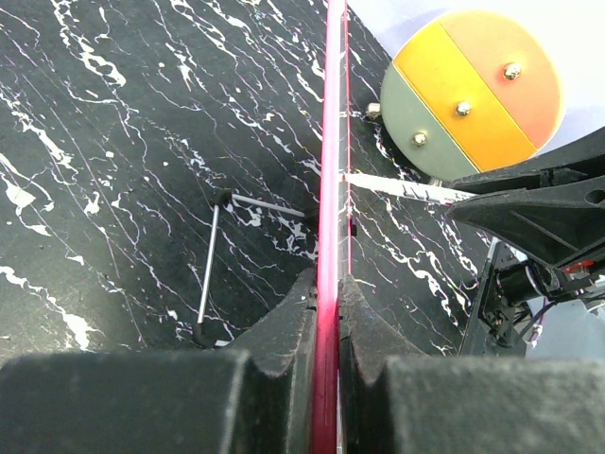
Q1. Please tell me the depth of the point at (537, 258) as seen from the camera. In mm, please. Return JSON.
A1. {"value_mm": 255}

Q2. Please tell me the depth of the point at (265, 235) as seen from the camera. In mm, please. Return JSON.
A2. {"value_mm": 432}

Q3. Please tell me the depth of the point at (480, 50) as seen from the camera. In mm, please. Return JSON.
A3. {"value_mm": 498}

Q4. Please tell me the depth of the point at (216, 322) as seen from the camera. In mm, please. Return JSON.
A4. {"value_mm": 363}

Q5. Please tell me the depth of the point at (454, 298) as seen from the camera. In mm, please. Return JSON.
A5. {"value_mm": 579}

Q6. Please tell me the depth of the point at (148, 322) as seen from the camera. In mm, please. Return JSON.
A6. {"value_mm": 332}

